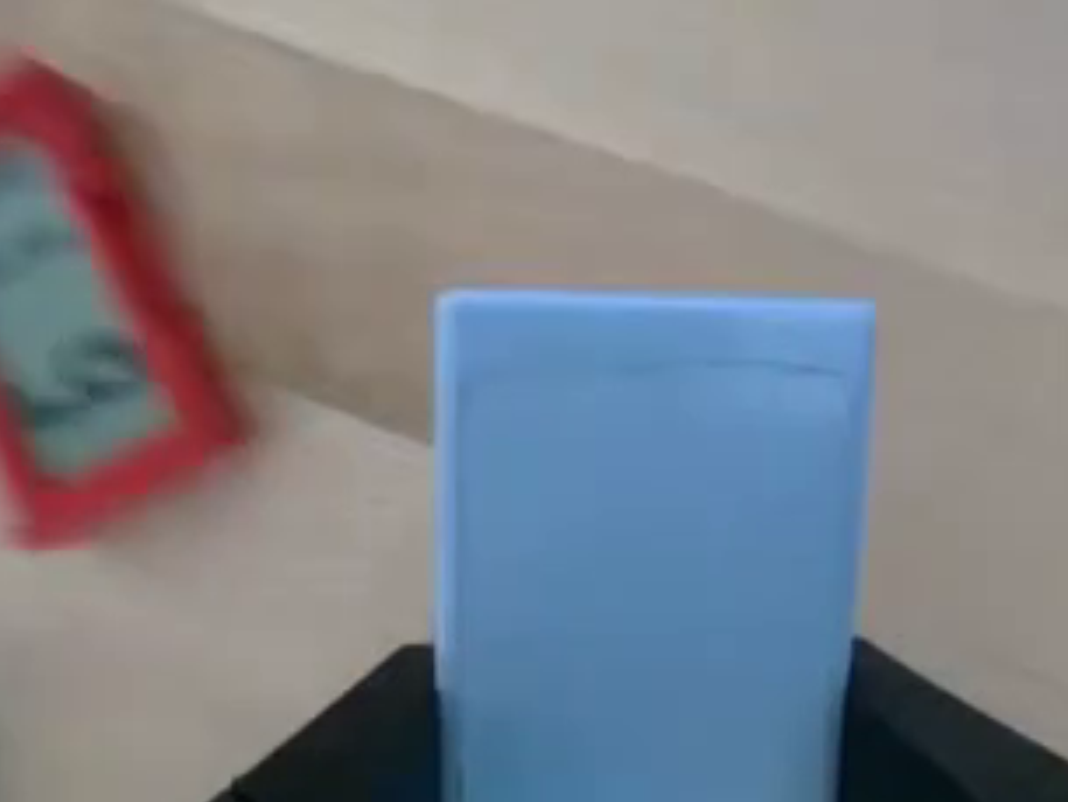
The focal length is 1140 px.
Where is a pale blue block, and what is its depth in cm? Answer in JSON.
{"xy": [653, 418], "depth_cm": 8.8}
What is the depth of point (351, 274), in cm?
16.8
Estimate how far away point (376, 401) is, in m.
0.169
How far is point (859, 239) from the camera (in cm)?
15.5
